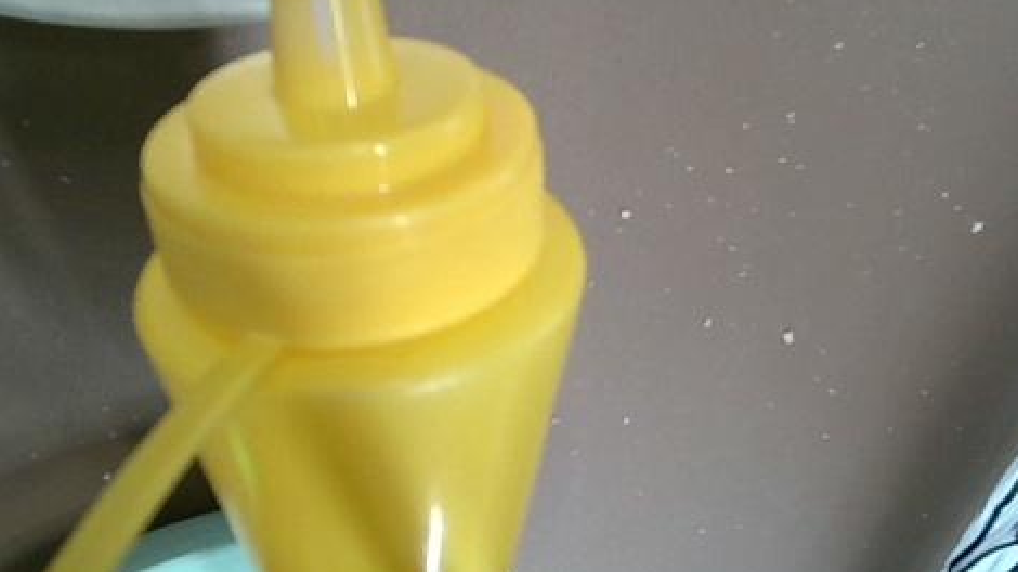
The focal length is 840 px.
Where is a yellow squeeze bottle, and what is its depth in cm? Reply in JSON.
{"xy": [349, 213], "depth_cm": 8.0}
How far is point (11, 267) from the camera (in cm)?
16.8
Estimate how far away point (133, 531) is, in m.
0.086
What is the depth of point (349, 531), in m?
0.097
